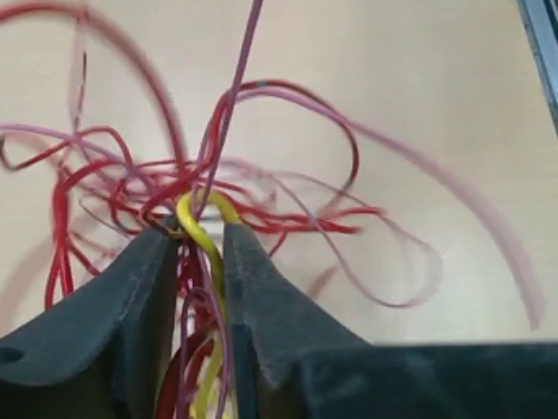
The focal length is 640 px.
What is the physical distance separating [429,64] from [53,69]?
215mm

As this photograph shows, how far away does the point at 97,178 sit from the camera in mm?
331

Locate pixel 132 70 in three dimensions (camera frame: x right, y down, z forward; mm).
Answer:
(-84, -80, 358)

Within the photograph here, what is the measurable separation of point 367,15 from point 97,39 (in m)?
0.16

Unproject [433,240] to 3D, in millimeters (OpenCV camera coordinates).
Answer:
(74, 14, 317)

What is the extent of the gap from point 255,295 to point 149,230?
0.144 ft

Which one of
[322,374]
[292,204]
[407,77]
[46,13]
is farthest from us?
[46,13]

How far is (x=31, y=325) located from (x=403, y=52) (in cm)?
31.0

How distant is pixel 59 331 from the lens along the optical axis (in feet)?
0.27

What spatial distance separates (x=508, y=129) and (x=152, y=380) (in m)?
0.28

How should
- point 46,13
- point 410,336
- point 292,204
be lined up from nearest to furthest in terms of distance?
point 410,336
point 292,204
point 46,13

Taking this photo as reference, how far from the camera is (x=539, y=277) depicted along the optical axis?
0.31 metres

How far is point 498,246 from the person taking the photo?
1.036 feet

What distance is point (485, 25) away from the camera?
1.198ft

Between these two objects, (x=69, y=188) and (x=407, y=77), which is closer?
(x=69, y=188)

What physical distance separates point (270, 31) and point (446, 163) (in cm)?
12.5

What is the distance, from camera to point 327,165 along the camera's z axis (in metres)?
0.33

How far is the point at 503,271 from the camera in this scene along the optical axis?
0.31 meters

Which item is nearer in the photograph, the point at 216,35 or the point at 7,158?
the point at 7,158

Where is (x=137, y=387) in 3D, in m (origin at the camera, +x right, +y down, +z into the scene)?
(-0.019, 0.024, 0.086)

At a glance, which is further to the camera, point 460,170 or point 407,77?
point 407,77

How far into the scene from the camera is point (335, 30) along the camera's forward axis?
366 millimetres

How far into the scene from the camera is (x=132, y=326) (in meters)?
0.09
